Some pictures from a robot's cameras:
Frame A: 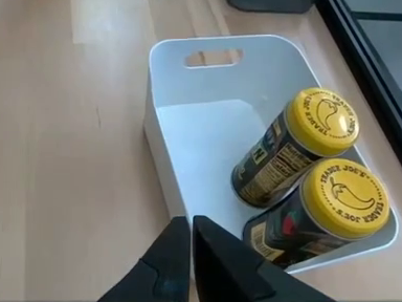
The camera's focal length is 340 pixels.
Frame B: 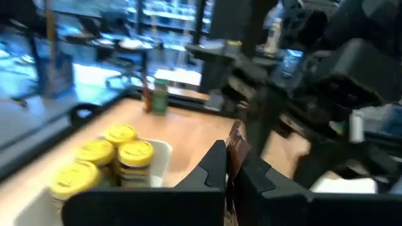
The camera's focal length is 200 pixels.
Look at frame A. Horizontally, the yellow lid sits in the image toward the right.
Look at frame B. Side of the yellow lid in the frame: left.
